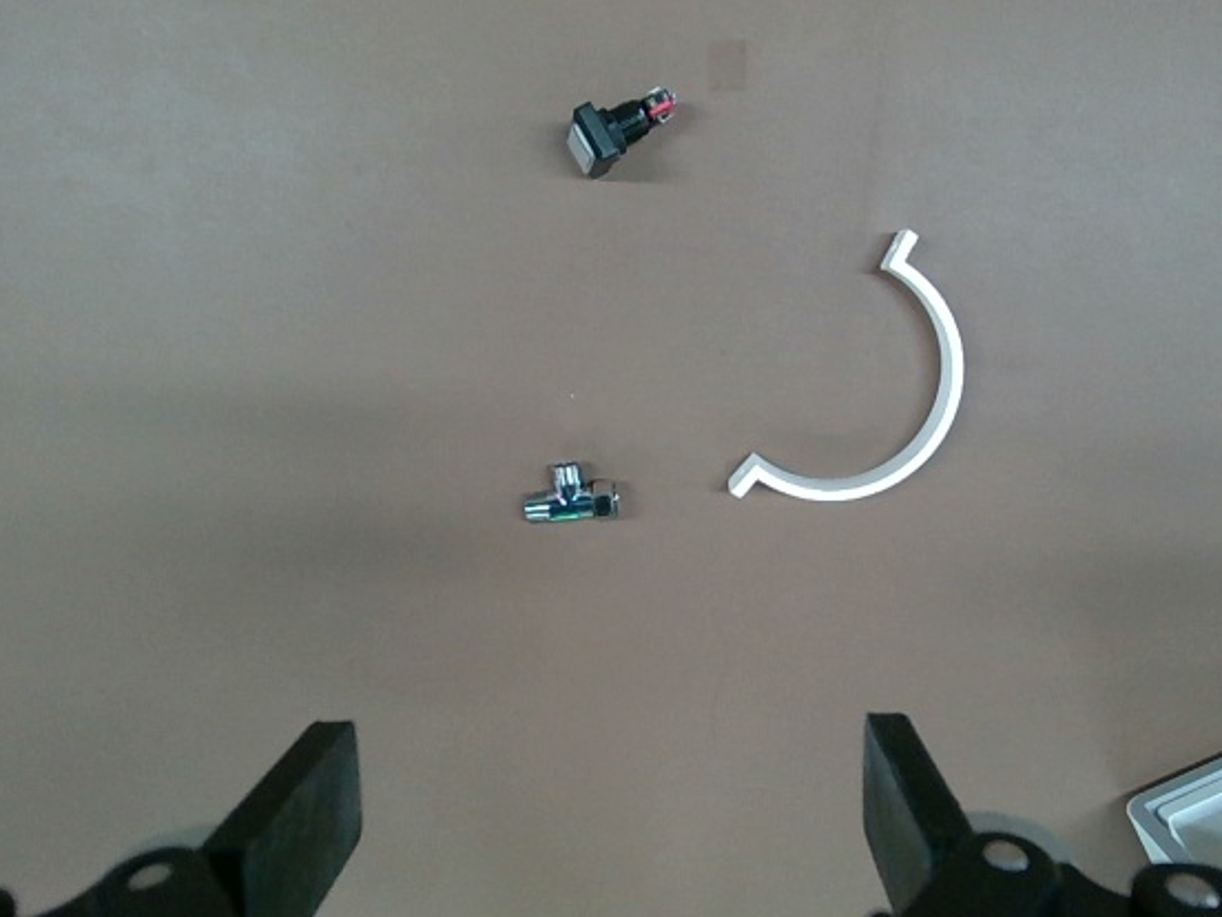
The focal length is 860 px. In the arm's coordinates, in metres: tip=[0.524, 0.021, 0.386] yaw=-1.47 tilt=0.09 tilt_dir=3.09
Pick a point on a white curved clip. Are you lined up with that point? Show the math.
White curved clip: pixel (899, 468)
Where the gripper would land: (660, 403)
Offset right in the image ≈ 0.149 m
Offset up in the image ≈ -0.041 m
Image right, in the arm's axes = (cos(yaw), sin(yaw)) = (cos(-1.47), sin(-1.47)) = (0.101, -0.995)
Image up, in the arm's axes = (-sin(yaw), cos(yaw)) = (0.995, 0.101)
Move = offset right × image right + offset up × image up = 0.149 × (0.101, -0.995) + (-0.041) × (0.995, 0.101) = (-0.026, -0.152) m
Target = tip + move = (0.524, 0.021) + (-0.026, -0.152) = (0.498, -0.131) m
Distance to move = √((-0.026)² + (-0.152)²) = 0.154 m
Lined up (within 0.02 m)? 0.154 ≥ 0.02, so no
